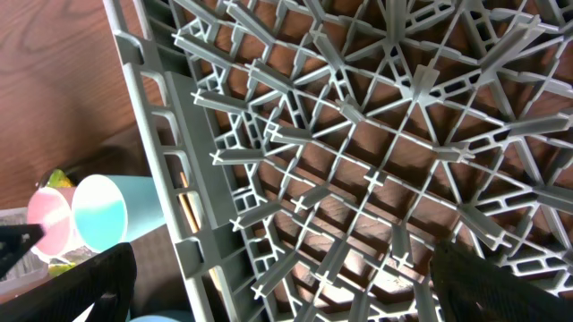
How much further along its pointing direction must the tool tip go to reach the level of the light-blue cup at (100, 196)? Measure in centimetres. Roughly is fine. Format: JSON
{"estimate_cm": 19}
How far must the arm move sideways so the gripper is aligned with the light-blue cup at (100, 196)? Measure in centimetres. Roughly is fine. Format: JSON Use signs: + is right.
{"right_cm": -19}
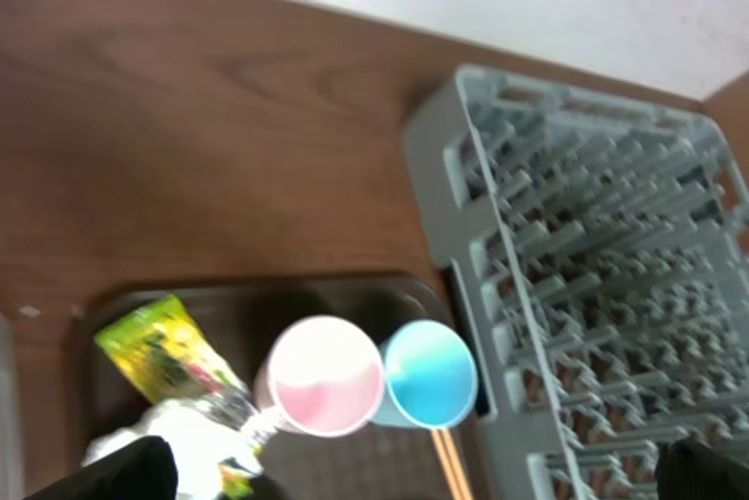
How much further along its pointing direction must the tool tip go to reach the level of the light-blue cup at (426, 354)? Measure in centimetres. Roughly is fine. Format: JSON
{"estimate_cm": 26}
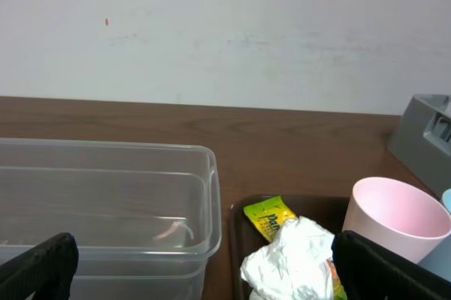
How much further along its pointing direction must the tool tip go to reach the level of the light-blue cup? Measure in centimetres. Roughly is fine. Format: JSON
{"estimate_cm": 10}
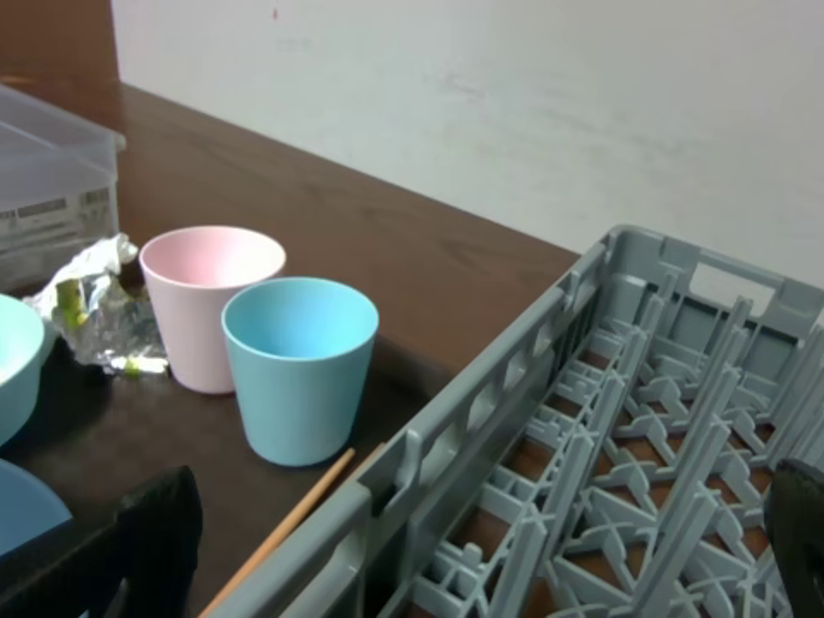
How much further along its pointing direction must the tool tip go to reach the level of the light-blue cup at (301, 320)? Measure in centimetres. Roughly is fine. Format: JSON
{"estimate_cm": 21}
